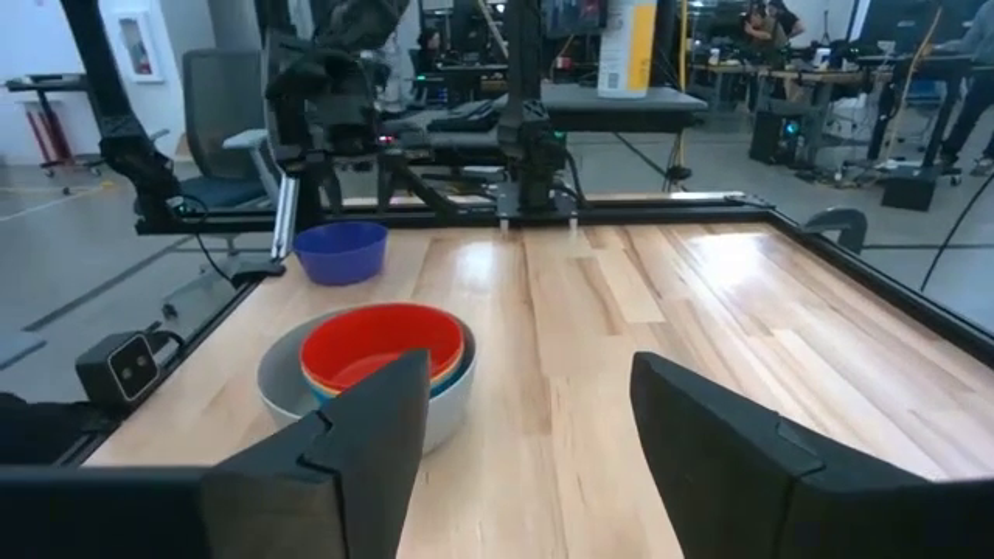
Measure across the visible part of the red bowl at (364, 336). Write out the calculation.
Actual size ≈ 11.7 cm
Edges: (300, 357), (461, 333)
Size in the image = √((461 - 300)² + (357 - 333)²) = 163 px
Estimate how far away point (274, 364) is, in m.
0.367
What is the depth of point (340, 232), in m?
0.682
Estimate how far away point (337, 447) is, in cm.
6.4
